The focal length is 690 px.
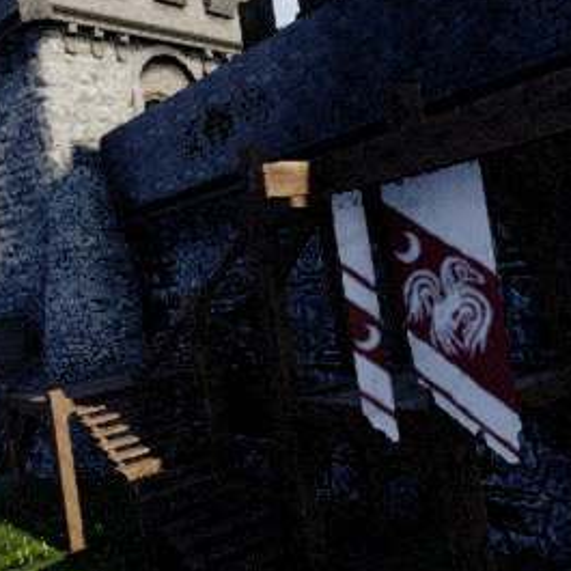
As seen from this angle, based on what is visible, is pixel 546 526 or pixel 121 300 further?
pixel 121 300

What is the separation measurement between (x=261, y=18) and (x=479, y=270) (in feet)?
39.0

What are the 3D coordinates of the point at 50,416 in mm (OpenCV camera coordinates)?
(-4770, 2618, 13536)

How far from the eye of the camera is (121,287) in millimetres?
20334

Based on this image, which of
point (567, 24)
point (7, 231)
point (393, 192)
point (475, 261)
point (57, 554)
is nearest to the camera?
point (475, 261)

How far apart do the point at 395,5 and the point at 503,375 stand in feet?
26.7

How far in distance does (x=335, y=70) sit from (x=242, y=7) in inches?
183

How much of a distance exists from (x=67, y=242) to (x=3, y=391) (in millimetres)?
5503

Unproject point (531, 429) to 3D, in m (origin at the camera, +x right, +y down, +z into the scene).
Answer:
(3.96, 2.34, 11.96)

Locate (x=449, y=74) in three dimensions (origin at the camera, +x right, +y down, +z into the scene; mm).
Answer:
(2631, -3508, 11593)

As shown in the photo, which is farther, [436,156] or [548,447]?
[548,447]

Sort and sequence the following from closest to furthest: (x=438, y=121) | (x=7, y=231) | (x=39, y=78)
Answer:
1. (x=438, y=121)
2. (x=39, y=78)
3. (x=7, y=231)

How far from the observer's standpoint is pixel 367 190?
26.0 ft

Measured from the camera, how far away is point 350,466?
50.0ft

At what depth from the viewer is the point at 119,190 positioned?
20.4 meters

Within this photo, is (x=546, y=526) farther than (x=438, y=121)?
Yes

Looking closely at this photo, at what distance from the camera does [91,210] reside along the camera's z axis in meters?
20.1

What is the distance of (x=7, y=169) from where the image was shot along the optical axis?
71.4ft

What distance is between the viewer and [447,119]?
586cm

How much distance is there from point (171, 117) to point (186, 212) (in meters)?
2.53

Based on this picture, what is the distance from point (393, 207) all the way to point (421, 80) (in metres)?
5.86

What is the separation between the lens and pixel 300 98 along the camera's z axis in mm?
14205

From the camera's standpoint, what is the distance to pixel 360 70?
509 inches
